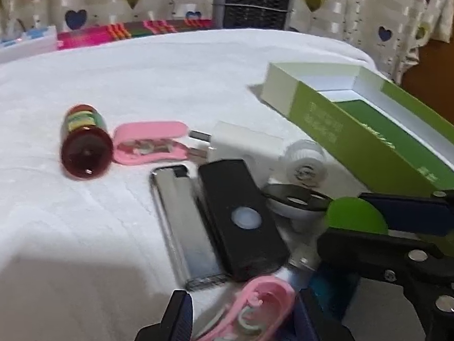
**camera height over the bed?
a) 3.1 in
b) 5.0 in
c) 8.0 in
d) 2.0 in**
b)

